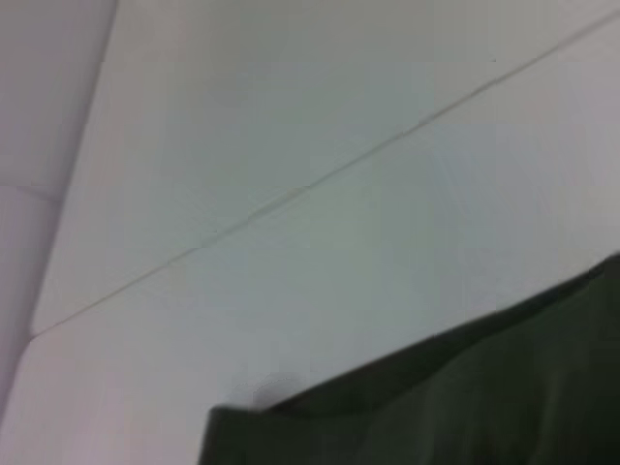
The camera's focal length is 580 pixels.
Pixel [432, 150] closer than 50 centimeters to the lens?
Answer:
yep
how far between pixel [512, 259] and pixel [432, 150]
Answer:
8.8 centimeters
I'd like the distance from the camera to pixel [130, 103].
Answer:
73.5 centimeters
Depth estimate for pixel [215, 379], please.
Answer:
39.0 centimeters
